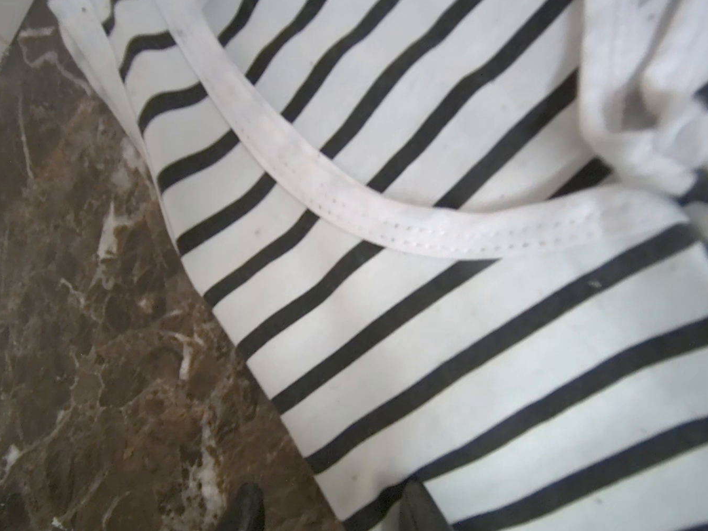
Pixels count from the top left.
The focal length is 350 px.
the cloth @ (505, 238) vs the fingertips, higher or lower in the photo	higher
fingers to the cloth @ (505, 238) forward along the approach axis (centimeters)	2.0
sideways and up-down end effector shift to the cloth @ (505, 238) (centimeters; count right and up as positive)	[+4.2, +6.2]
